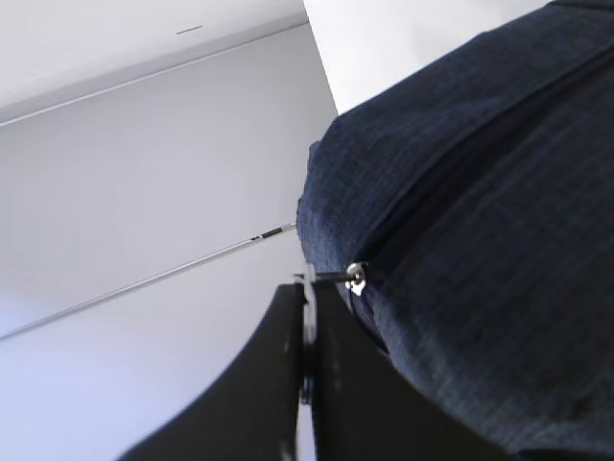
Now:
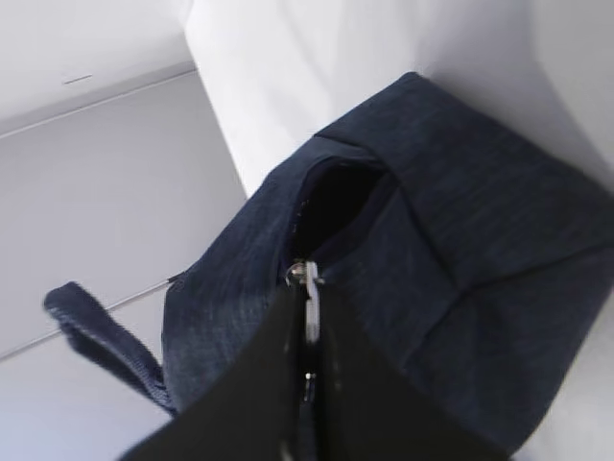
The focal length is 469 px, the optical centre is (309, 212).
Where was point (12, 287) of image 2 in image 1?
[121, 231]
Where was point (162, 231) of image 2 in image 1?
[257, 188]
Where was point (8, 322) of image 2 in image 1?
[115, 263]
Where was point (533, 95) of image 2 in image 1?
out of view
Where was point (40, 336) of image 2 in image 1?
[144, 278]
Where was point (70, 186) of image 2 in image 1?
[175, 139]
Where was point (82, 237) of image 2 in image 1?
[183, 188]
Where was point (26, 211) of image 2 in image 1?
[135, 161]
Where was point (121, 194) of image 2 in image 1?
[221, 149]
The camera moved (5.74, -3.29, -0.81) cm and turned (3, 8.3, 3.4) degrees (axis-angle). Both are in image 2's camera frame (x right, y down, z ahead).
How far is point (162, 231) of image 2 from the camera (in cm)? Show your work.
Match in image 1: (257, 188)
Lens distortion: small
With the camera's turn undone = (257, 188) rotated by (-3, -8.3, -3.4) degrees = (186, 218)
Disparity in x = 186 - 162 = 24 px
Pixels from centre = 186 - 309 = -123 px
Depth = (focal length * move right - pixels from centre * move ahead) / disparity = (469 * 5.74 - (-123) * (-0.81)) / 24 = (2692.06 - 99.63) / 24 = 2592.43 / 24 = 108.0 cm
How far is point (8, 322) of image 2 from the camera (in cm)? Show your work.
Match in image 1: (115, 263)
Lens distortion: small
With the camera's turn undone = (115, 263) rotated by (-3, -8.3, -3.4) degrees = (32, 307)
Disparity in x = 32 - 8 = 24 px
Pixels from centre = 32 - 309 = -277 px
Depth = (focal length * move right - pixels from centre * move ahead) / disparity = (469 * 5.74 - (-277) * (-0.81)) / 24 = (2692.06 - 224.37) / 24 = 2467.69 / 24 = 102.8 cm
